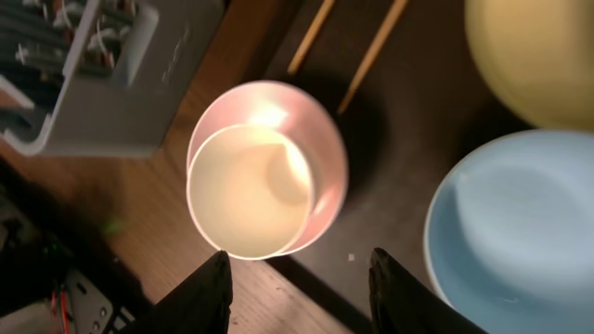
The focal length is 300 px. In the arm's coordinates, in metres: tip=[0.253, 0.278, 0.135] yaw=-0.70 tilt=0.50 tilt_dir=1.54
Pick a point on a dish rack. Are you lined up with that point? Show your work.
Dish rack: at (140, 65)
Where the gripper would land: (355, 203)
Error right in the picture ~ -0.154 m
Error up in the picture ~ 0.103 m
Picture right, in the arm's axes = (cos(yaw), sin(yaw)) = (cos(-0.70), sin(-0.70)) = (0.765, -0.644)
Picture up, in the arm's axes = (-sin(yaw), cos(yaw)) = (0.644, 0.765)
Move = error right * picture right + error up * picture up = -0.154 * (0.765, -0.644) + 0.103 * (0.644, 0.765) = (-0.051, 0.178) m
New position = tip + move = (0.253, 0.278) + (-0.051, 0.178) = (0.202, 0.456) m
Length of the move = sqrt((-0.051)**2 + 0.178**2) = 0.185 m
Lined up (within 0.02 m)? 0.185 >= 0.02, so no
